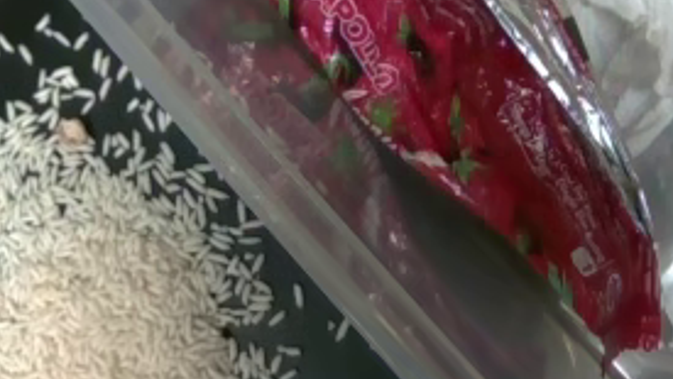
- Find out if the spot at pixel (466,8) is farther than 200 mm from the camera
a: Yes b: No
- b
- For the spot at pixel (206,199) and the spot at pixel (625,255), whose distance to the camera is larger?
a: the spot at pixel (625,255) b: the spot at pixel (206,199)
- b
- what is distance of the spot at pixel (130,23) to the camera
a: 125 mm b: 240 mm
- a
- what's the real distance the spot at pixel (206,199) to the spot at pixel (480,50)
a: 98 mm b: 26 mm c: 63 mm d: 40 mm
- a
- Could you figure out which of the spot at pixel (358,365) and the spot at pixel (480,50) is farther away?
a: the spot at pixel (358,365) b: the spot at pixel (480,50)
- a
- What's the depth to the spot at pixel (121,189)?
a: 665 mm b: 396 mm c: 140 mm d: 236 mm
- d
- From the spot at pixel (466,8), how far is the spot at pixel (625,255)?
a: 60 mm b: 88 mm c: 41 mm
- a
